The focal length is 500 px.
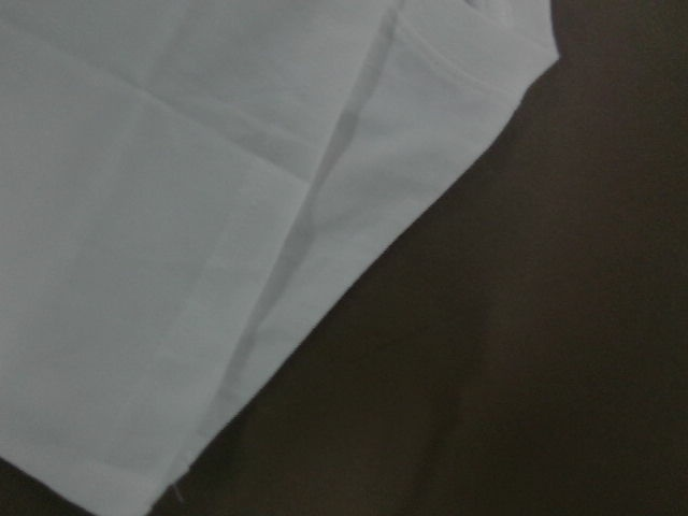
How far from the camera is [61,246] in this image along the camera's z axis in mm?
165

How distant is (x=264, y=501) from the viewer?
0.182 metres

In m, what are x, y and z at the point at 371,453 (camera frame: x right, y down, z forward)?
(0.010, 0.074, 0.188)

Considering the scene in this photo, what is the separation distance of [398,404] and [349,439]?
0.073 feet

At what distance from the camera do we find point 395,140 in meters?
0.184

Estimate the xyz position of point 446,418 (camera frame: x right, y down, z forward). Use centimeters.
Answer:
(3.9, 6.3, 19.2)

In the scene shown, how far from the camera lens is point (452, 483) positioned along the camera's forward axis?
19.3 cm

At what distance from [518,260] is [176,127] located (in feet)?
0.448

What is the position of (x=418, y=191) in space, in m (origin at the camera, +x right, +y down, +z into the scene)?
(0.027, -0.024, 0.186)

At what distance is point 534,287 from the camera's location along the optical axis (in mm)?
197

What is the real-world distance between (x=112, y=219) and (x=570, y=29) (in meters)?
0.188

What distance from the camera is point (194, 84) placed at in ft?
0.564

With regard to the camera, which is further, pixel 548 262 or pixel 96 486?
pixel 548 262

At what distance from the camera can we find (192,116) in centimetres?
17.2

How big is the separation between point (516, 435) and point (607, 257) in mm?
81

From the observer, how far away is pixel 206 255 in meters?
0.173

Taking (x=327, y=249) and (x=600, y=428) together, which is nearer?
(x=327, y=249)

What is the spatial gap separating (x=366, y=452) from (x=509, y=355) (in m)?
0.067

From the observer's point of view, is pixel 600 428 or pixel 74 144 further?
pixel 600 428

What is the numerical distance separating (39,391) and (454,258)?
0.499 feet

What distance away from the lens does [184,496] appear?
0.176 metres
